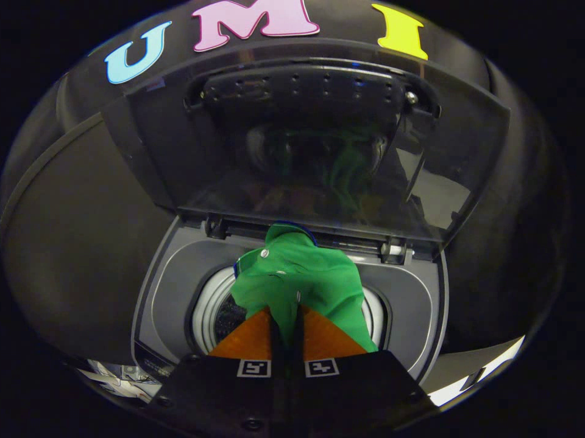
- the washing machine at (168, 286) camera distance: 21.8 cm
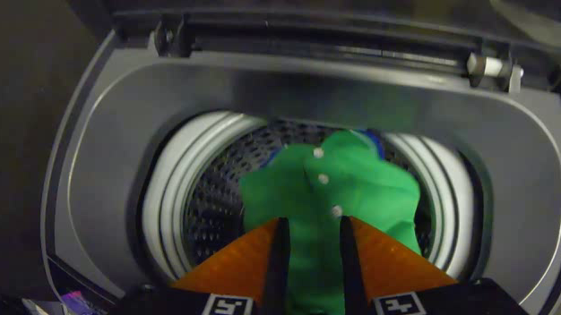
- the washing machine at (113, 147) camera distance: 22.2 cm
